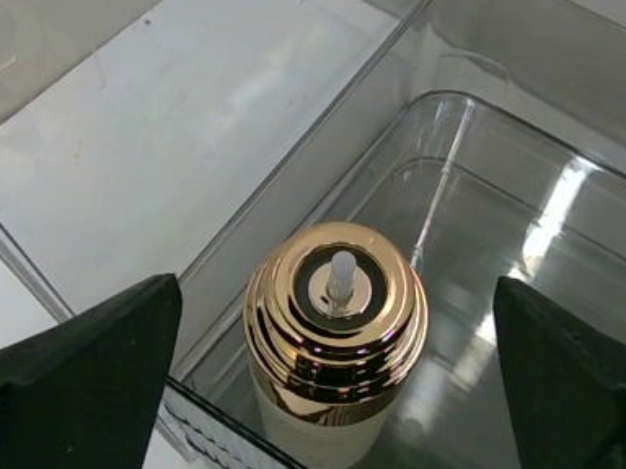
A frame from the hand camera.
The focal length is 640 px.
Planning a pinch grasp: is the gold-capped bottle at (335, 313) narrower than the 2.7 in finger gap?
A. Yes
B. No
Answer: A
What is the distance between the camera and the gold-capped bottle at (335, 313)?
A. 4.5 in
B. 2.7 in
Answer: A
